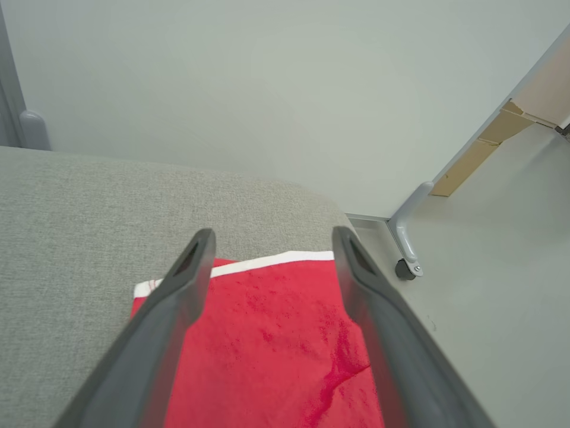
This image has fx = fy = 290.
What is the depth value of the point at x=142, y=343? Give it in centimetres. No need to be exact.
6 cm
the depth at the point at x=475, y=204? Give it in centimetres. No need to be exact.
149 cm
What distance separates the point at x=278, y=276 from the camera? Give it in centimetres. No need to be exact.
23 cm
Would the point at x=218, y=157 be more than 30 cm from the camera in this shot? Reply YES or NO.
YES
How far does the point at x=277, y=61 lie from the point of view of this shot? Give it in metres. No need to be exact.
0.53 m
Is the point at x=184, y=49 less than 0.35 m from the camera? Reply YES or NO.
NO
